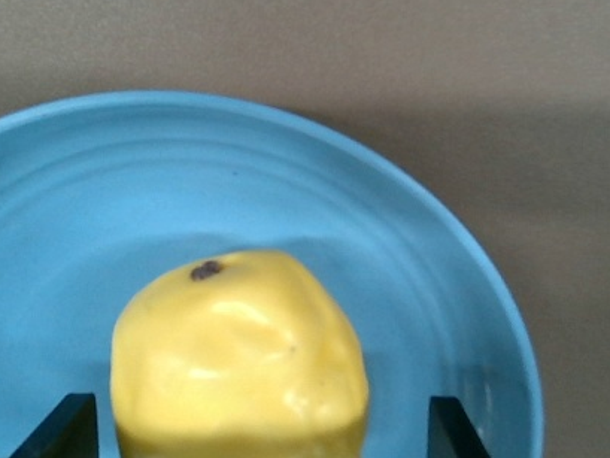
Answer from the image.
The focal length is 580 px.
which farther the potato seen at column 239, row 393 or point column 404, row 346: point column 404, row 346
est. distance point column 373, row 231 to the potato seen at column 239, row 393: 0.056 m
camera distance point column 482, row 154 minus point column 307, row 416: 0.032 m
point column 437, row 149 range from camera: 0.160 m
